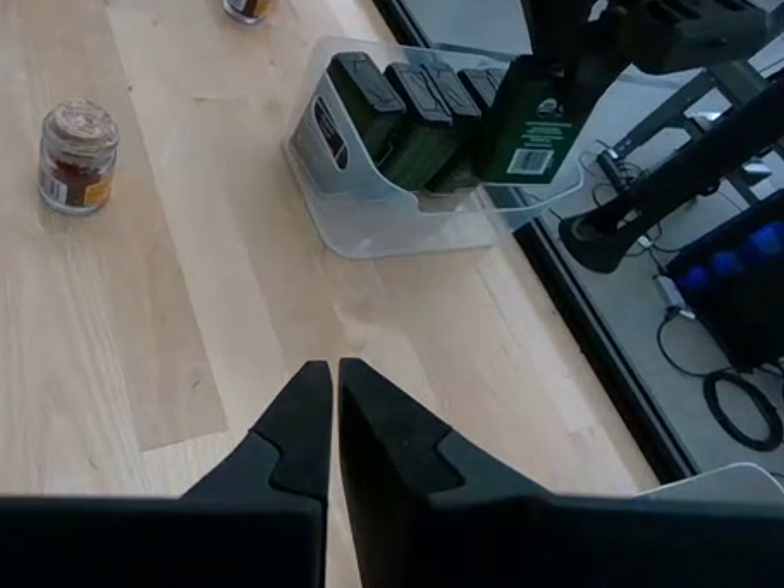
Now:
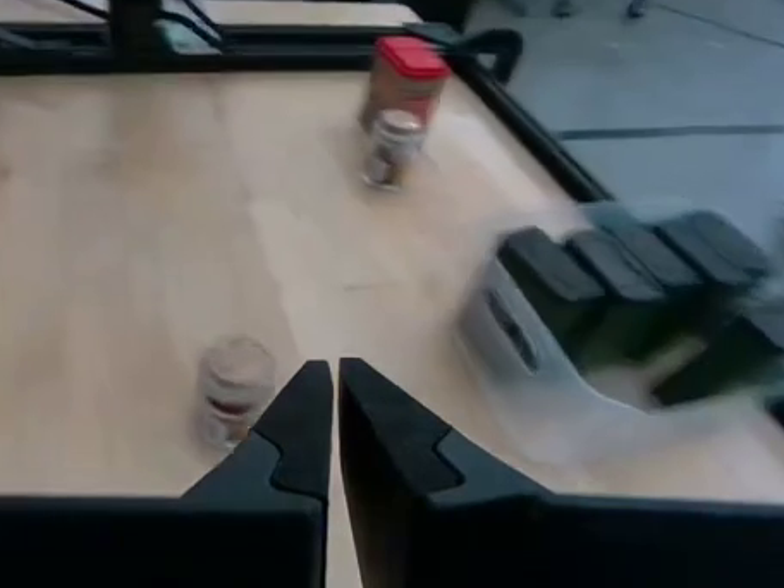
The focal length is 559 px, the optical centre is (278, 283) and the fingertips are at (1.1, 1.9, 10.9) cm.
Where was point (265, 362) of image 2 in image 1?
[108, 126]
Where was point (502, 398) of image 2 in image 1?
[321, 202]
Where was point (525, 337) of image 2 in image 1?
[343, 144]
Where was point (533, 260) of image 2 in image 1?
[355, 74]
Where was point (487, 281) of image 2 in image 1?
[317, 94]
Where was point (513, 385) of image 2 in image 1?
[330, 189]
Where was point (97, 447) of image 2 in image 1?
out of view
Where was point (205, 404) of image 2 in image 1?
[46, 161]
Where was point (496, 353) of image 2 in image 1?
[318, 162]
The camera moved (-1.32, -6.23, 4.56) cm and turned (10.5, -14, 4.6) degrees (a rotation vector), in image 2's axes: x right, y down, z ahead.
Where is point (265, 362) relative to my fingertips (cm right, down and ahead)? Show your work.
Same point in image 1: (108, 126)
Lens distortion: small
Without the rotation = (108, 126) rotated by (-10.5, 14, -4.6) degrees = (246, 245)
Parallax in y = 245 - 362 = -117 px
Pixels from centre = 245 - 283 = -38 px
Depth = (focal length · move down - pixels from centre · move ahead) / parallax = (559 · (-6.23) - (-38) · 4.56) / (-117) = (-3482.57 - (-173.28)) / (-117) = -3309.29 / (-117) = 28.3 cm
Right of the camera = (x - centre x) · depth / focal length = (265 - 278) · 28.3 / 559 = -0.7 cm
Down from the camera = (y - centre y) · depth / focal length = (362 - 283) · 28.3 / 559 = 4.0 cm
Offset = (right, down, depth) - fingertips = (-0.7, 4.0, 28.3) - (1.1, 1.9, 10.9) = (-1.8, 2.1, 17.4) cm
Between the fingers? no
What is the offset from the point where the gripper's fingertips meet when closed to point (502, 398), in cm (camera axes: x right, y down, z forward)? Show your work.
Same point in image 1: (321, 202)
Lens distortion: small
Without the rotation = (321, 202) rotated by (-10.5, 14, -4.6) degrees = (460, 295)
Parallax in y = 295 - 398 = -103 px
Pixels from centre = 295 - 283 = 12 px
Depth = (focal length · move down - pixels from centre · move ahead) / parallax = (559 · (-6.23) - 12 · 4.56) / (-103) = (-3482.57 - 54.72) / (-103) = -3537.29 / (-103) = 34.3 cm
Right of the camera = (x - centre x) · depth / focal length = (502 - 278) · 34.3 / 559 = 13.7 cm
Down from the camera = (y - centre y) · depth / focal length = (398 - 283) · 34.3 / 559 = 7.1 cm
Offset = (right, down, depth) - fingertips = (13.7, 7.1, 34.3) - (1.1, 1.9, 10.9) = (12.6, 5.2, 23.4) cm
Between the fingers? no
